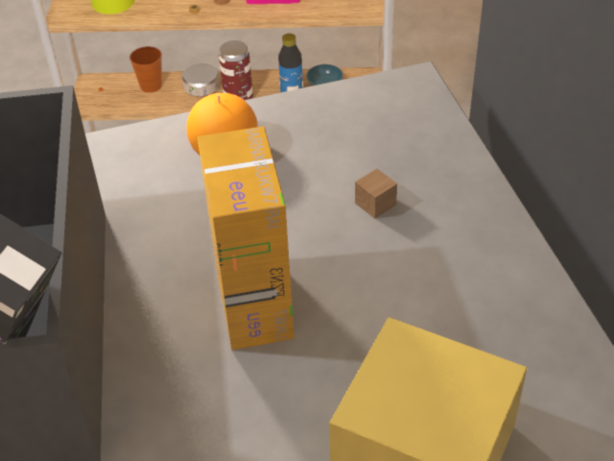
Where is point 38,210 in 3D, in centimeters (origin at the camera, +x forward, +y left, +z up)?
(101.0, 27.4, 2.0)

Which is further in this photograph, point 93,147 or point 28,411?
point 93,147

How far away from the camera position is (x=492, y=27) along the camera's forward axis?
1.17m

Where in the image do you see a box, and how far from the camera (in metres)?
(248, 235), 0.806 metres

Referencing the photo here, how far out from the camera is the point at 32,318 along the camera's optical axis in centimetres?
77.8

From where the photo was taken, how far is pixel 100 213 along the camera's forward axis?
998 mm

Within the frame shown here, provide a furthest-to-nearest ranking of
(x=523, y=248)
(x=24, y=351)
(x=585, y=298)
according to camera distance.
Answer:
(x=585, y=298) > (x=523, y=248) > (x=24, y=351)

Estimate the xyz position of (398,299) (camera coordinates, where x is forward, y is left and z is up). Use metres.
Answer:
(0.946, -0.088, -0.066)

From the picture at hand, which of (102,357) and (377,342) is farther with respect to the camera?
(102,357)

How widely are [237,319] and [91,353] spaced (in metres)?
0.13

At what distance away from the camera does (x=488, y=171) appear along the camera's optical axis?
106.5cm

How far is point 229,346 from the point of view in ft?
3.00

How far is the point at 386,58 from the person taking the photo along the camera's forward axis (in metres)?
2.07

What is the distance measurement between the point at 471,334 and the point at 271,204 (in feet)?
0.81

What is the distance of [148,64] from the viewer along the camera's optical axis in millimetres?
2184

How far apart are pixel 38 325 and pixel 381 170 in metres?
0.39

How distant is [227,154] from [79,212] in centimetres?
14.5

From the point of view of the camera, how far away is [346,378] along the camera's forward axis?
0.88 m
